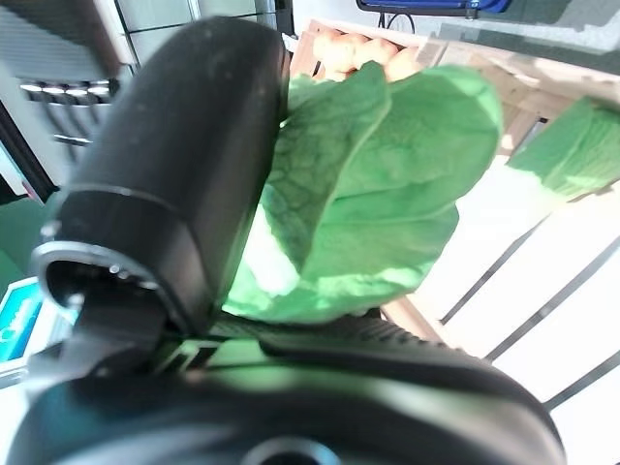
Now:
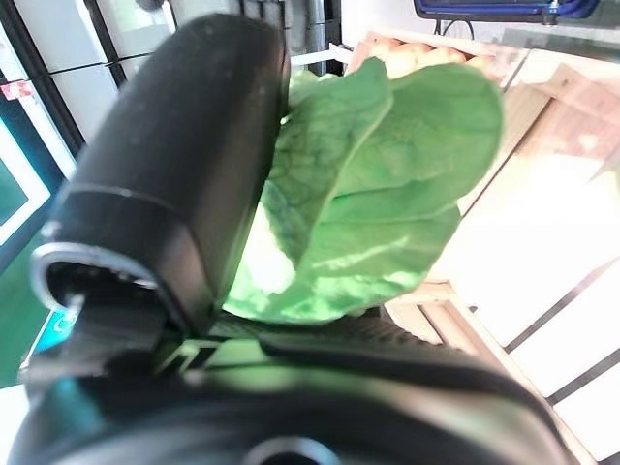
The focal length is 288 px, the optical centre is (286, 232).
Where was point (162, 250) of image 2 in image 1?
on the gripper
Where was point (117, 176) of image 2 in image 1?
on the gripper
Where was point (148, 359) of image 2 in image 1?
on the gripper
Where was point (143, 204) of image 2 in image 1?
on the gripper
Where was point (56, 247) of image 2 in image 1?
on the gripper
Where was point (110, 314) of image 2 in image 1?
on the gripper
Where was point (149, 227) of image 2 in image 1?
on the gripper
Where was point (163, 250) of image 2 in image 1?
on the gripper
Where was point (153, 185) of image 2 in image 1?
on the gripper
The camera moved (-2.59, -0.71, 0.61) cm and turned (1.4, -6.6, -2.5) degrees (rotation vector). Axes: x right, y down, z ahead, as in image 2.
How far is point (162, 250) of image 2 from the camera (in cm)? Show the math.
Match in image 1: it moves with the camera, so can't triangulate
Estimated depth ≈ 5.0 cm
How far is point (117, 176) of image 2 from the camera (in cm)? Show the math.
Match in image 1: it moves with the camera, so can't triangulate
Estimated depth ≈ 5.1 cm
